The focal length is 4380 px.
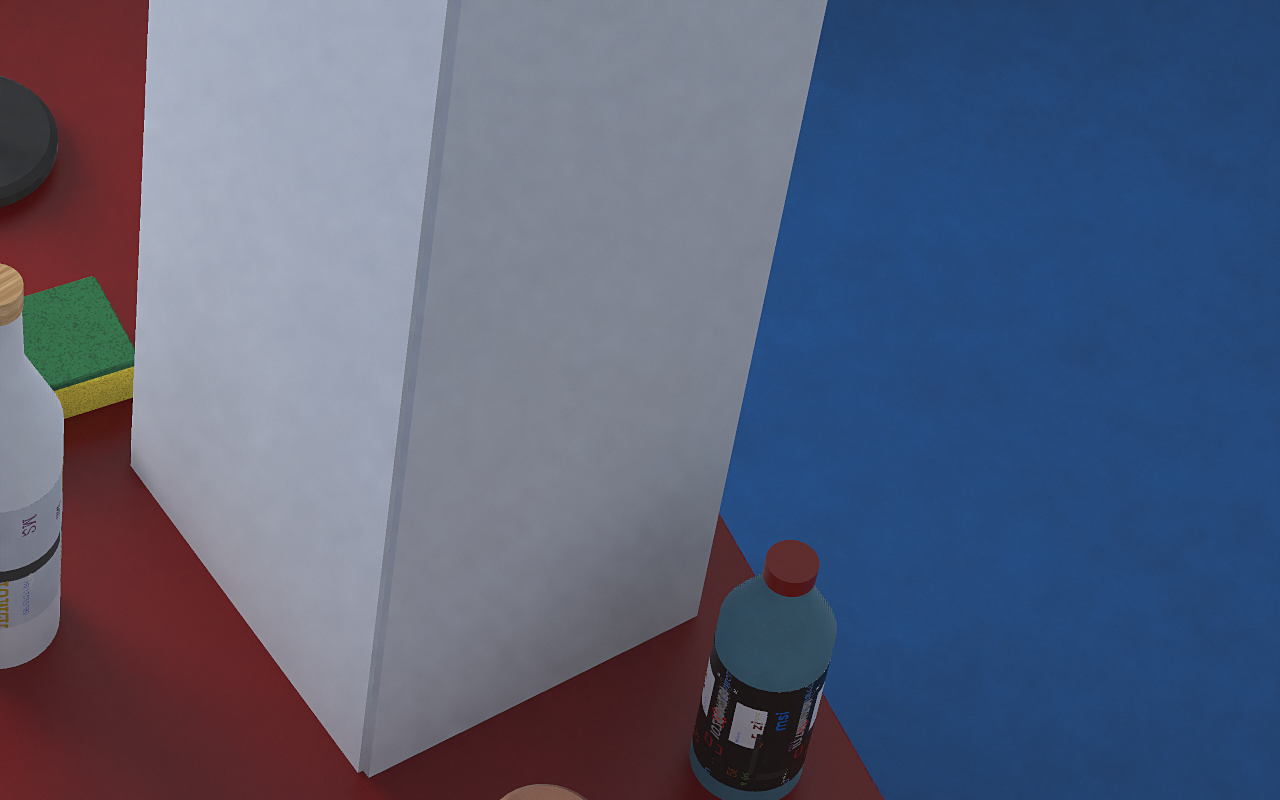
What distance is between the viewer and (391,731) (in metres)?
2.505

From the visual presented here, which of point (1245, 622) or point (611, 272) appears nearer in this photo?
point (611, 272)

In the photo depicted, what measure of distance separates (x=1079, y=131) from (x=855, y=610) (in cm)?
62.5

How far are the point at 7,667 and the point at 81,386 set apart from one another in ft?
0.640

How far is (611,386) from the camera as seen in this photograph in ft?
7.780

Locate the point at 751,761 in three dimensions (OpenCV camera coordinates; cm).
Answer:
(6.4, 20.7, 251.2)

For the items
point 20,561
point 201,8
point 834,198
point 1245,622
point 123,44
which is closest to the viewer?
point 201,8

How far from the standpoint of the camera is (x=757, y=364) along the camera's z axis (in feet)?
12.813

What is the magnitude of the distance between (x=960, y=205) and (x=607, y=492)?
64.88 inches

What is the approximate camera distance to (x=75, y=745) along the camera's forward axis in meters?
2.520

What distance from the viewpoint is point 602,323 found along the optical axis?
7.605 ft

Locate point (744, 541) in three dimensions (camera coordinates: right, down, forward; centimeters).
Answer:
(9.0, 12.2, 377.8)

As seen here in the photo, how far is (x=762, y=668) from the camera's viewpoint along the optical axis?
2.443m

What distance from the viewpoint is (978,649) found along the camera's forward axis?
3734 mm

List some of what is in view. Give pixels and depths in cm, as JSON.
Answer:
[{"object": "bottle", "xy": [764, 679], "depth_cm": 245.0}]

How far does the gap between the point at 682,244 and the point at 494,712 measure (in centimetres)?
38.3

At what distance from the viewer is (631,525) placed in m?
2.499

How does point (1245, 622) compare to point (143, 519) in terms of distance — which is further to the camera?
point (1245, 622)
